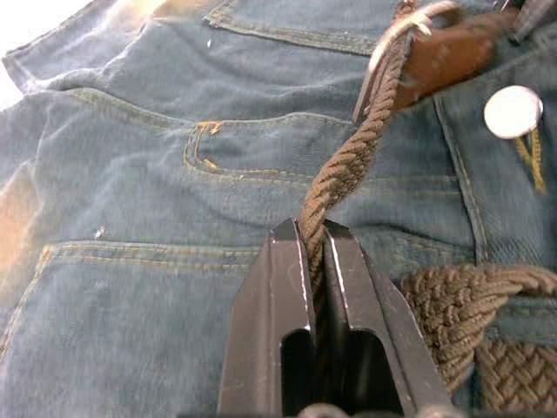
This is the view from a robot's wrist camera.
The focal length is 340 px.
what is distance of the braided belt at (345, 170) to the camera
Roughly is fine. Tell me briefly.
9 centimetres or so.
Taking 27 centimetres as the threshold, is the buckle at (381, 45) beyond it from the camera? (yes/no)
no
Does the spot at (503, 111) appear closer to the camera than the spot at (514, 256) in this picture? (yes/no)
no
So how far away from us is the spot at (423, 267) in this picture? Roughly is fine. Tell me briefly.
Close to 12 centimetres.
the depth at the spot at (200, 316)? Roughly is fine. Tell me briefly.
Estimated at 14 centimetres.
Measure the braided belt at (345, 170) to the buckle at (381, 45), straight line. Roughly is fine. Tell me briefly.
They're about 6 centimetres apart.
